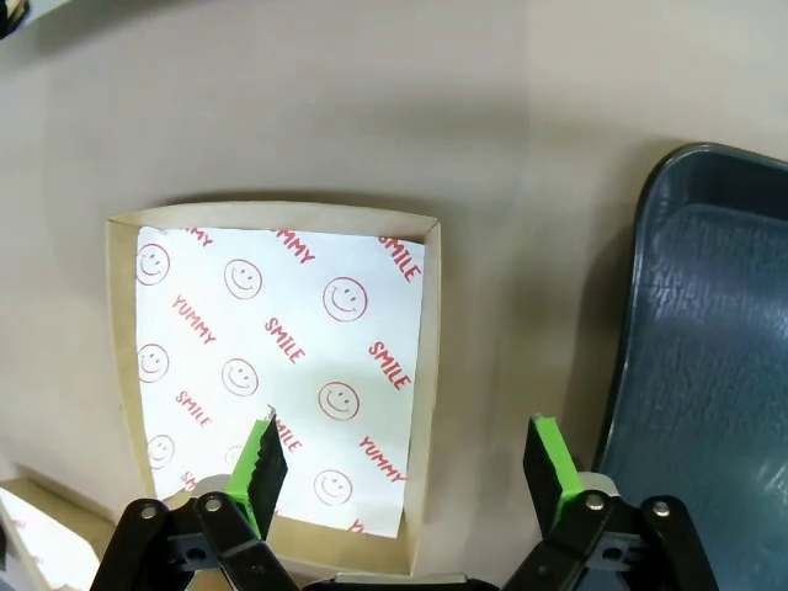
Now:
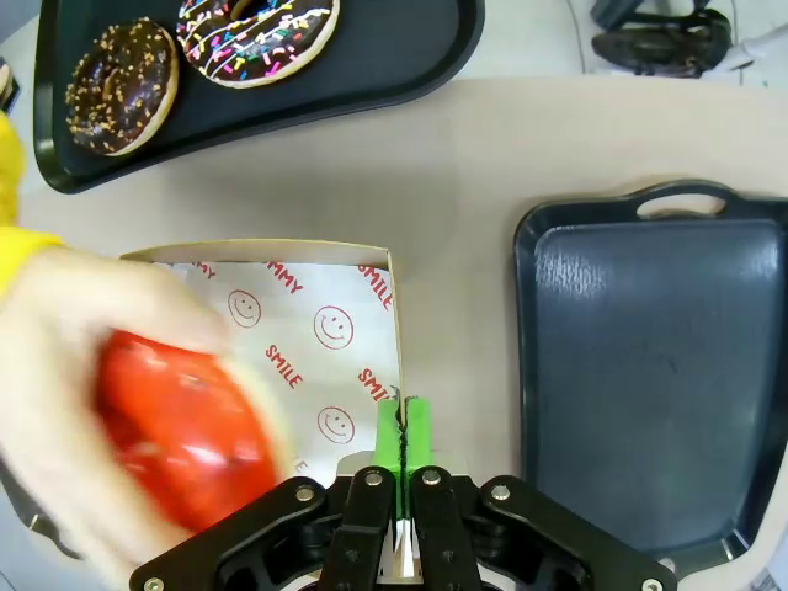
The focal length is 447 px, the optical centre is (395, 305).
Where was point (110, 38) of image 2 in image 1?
out of view
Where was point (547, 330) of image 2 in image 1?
[646, 399]
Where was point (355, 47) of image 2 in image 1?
out of view
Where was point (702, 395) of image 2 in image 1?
out of view
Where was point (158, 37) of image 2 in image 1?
out of view
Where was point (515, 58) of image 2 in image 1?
out of view
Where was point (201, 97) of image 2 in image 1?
out of view
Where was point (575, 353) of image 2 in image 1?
[679, 445]
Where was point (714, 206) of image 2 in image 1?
out of view
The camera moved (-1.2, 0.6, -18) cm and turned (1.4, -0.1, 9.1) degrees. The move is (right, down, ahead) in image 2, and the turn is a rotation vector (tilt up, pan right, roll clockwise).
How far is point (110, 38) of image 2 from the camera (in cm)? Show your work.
Match in image 1: out of view, so can't triangulate
Depth by eye: about 32.1 cm
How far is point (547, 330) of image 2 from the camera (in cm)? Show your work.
Match in image 1: (646, 399)
Lens distortion: too large to triangulate
Depth by eye: about 33.9 cm
